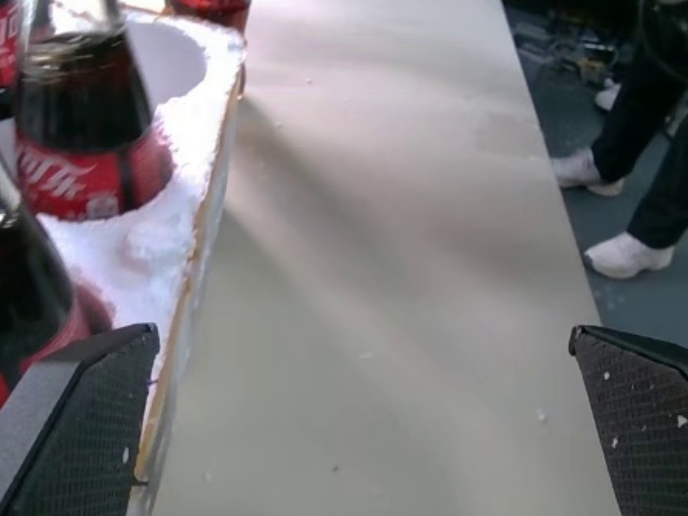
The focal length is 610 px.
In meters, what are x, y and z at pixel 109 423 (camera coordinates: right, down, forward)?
(-0.031, 0.022, 0.078)

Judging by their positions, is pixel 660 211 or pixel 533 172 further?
pixel 660 211

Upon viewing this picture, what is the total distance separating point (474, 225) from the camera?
1.260ft

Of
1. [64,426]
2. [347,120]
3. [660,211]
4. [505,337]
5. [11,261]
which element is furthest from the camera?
[660,211]

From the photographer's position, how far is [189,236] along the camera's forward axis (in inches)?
7.64

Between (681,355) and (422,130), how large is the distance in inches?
15.11

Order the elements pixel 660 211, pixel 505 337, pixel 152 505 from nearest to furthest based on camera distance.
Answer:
pixel 152 505 → pixel 505 337 → pixel 660 211

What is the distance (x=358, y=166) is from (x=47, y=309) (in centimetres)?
28.2

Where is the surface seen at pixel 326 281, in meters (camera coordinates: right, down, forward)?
(-0.009, 0.012, 0.322)

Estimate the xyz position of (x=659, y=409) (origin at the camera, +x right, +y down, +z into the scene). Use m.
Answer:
(0.040, 0.020, 0.079)

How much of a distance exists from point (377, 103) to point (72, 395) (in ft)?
1.374

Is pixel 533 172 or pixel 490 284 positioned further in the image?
pixel 533 172

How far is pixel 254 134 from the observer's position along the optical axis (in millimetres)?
402

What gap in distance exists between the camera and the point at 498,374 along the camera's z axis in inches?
11.86

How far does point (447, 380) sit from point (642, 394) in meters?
0.213

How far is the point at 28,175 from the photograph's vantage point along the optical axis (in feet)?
0.642

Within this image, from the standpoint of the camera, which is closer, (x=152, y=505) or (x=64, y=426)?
(x=64, y=426)

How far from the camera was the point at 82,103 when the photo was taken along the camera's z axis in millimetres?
187

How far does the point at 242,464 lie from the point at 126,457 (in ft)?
0.541

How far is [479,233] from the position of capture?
1.247 feet

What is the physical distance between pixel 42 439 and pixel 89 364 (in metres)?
0.015

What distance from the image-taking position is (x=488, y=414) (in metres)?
0.283

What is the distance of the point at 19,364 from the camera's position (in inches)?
5.39
